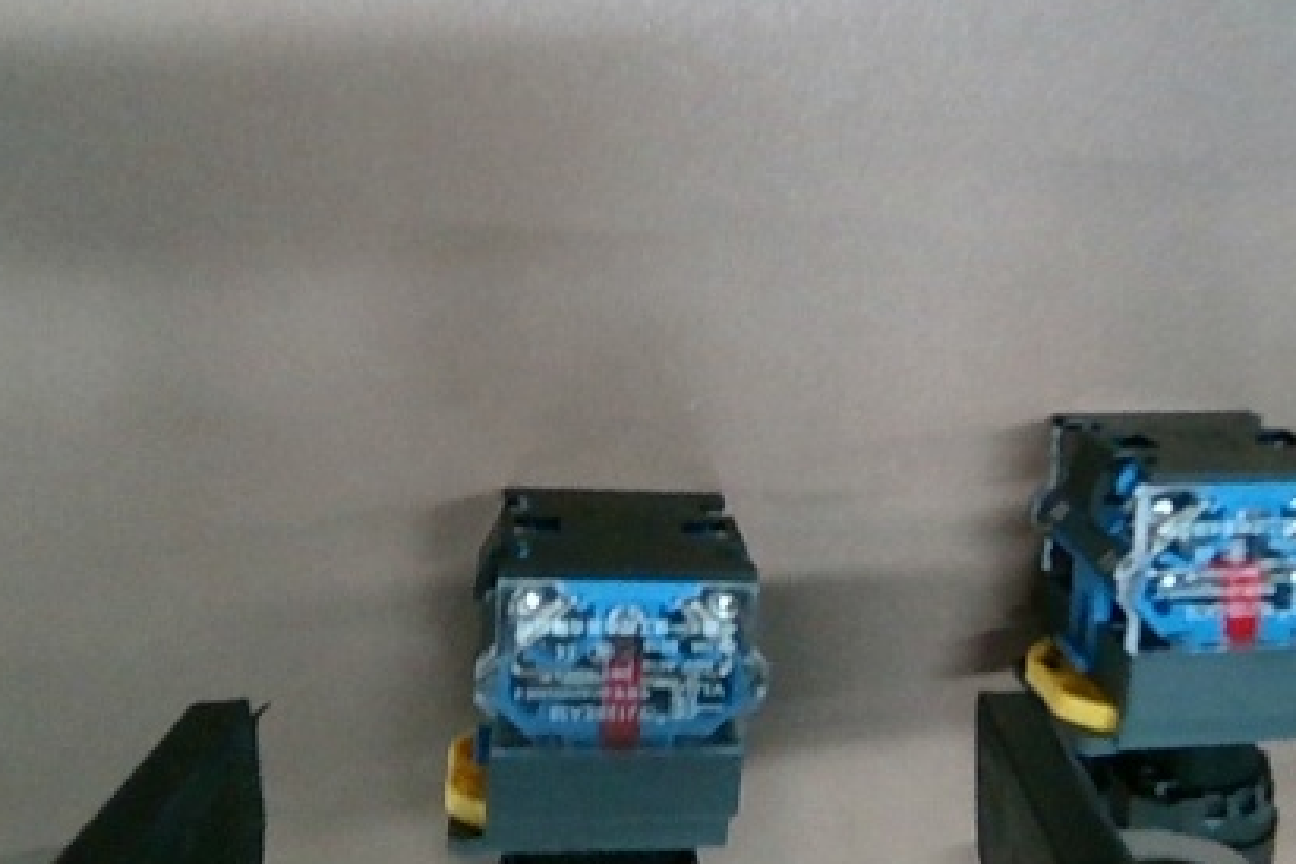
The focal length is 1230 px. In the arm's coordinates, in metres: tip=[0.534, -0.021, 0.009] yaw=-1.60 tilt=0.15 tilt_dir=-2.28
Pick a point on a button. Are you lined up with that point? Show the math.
Button: pixel (597, 777)
Spot straight below the gripper: (617, 717)
Gap right in the image ≈ -0.003 m
Gap up in the image ≈ -0.001 m
Image right, in the arm's axes = (cos(yaw), sin(yaw)) = (cos(-1.60), sin(-1.60)) = (-0.029, -1.000)
Image up, in the arm's axes = (-sin(yaw), cos(yaw)) = (1.000, -0.029)
Move = gap right * image right + gap up * image up = -0.003 * (-0.029, -1.000) + (-0.001) * (1.000, -0.029) = (-0.001, 0.003) m
Target = tip + move = (0.534, -0.021) + (-0.001, 0.003) = (0.533, -0.018) m
Distance to move = sqrt((-0.001)^2 + 0.003^2) = 0.003 m
Lined up (within 0.02 m)? 0.003 < 0.02, so yes
